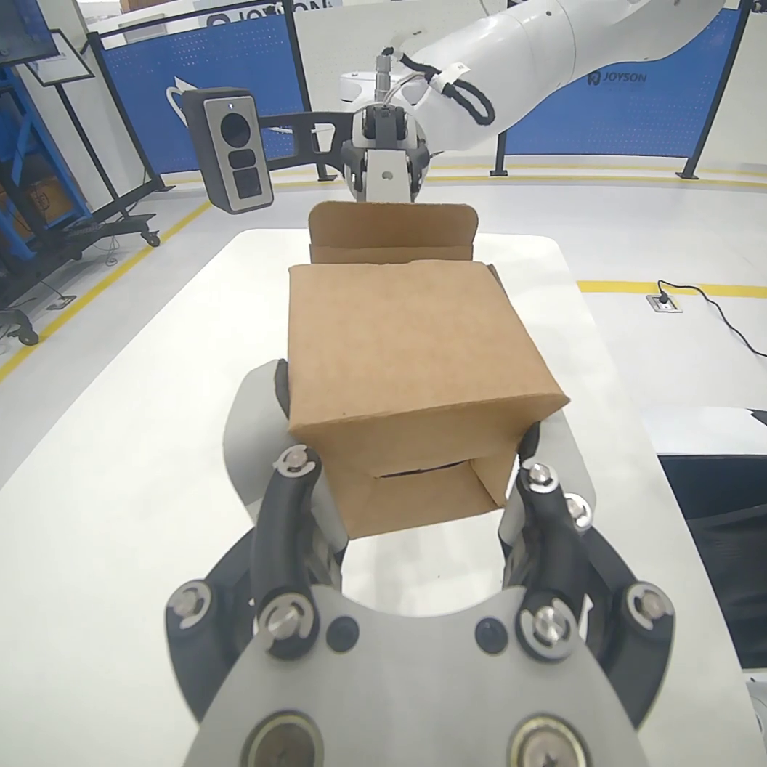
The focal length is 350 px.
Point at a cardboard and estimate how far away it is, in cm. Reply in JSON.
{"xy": [420, 382], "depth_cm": 9.8}
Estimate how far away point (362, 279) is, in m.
0.133
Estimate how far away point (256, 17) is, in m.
2.099
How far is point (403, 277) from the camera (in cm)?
13.6
